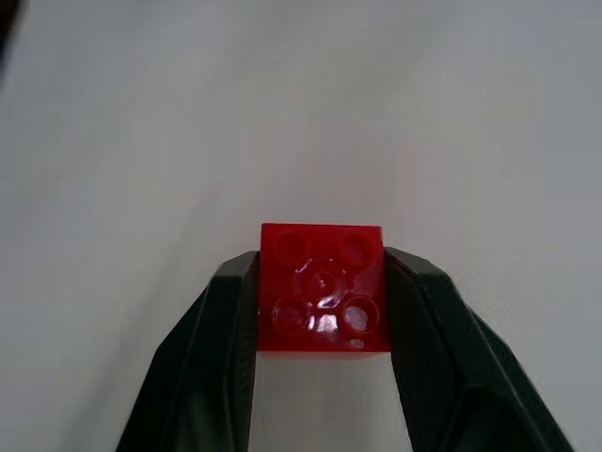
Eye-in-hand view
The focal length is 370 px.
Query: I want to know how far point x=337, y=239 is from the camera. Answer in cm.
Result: 9.2 cm
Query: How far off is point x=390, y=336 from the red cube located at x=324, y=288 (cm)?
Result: 1.9 cm
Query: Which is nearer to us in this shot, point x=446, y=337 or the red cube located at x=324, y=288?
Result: Point x=446, y=337
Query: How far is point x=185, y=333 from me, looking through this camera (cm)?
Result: 6.5 cm
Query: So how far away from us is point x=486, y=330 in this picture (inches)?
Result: 2.5 in
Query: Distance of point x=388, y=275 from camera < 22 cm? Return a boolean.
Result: True
